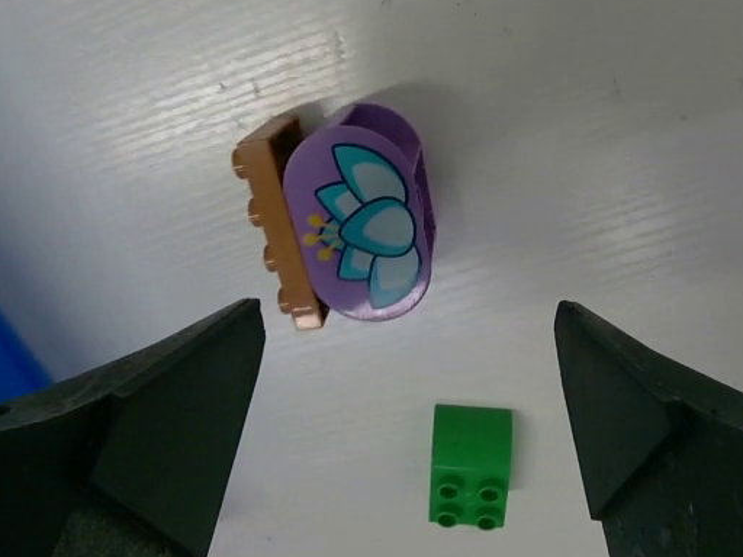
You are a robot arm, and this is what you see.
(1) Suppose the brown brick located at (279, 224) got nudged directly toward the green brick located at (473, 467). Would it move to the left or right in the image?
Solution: right
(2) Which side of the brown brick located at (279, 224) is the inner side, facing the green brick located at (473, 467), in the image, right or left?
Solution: right
